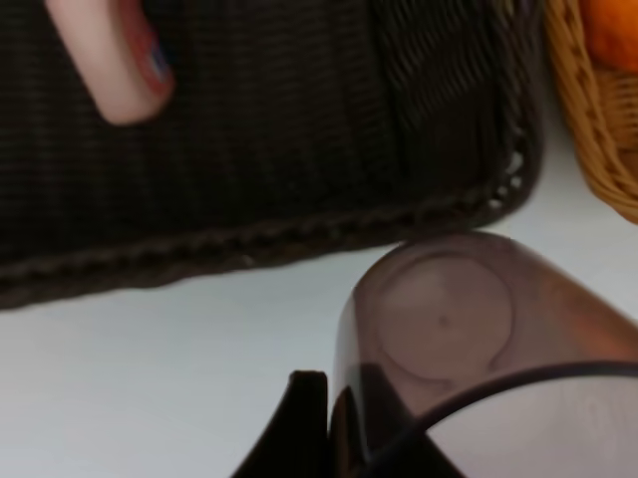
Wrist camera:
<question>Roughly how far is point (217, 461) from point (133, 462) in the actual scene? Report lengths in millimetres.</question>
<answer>about 44 mm</answer>
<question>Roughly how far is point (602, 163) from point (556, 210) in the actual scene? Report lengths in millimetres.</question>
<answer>about 54 mm</answer>
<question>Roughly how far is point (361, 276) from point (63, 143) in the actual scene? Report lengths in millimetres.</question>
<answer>about 169 mm</answer>
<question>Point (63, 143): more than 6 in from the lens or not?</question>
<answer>yes</answer>
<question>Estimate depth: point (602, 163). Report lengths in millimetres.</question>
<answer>about 266 mm</answer>
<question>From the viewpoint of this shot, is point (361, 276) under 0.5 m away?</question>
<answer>yes</answer>
